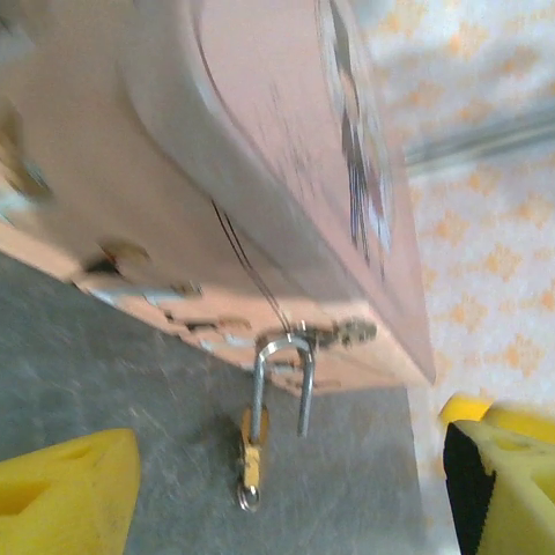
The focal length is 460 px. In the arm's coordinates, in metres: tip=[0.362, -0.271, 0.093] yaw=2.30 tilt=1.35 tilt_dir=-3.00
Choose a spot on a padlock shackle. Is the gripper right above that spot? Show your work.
Padlock shackle: pixel (290, 340)
Going straight down, the gripper lands at: (21, 464)
Error right in the image ≈ 0.062 m
Error up in the image ≈ 0.048 m
Image right, in the arm's axes = (cos(yaw), sin(yaw)) = (cos(2.30), sin(2.30)) = (-0.666, 0.746)
Image up, in the arm's axes = (-sin(yaw), cos(yaw)) = (-0.746, -0.666)
Move = error right × image right + error up × image up = 0.062 × (-0.666, 0.746) + 0.048 × (-0.746, -0.666) = (-0.077, 0.014) m
Target = tip + move = (0.362, -0.271) + (-0.077, 0.014) = (0.285, -0.257) m
Length of the move = √((-0.077)² + 0.014²) = 0.078 m
Lined up (within 0.02 m)? 0.078 ≥ 0.02, so no
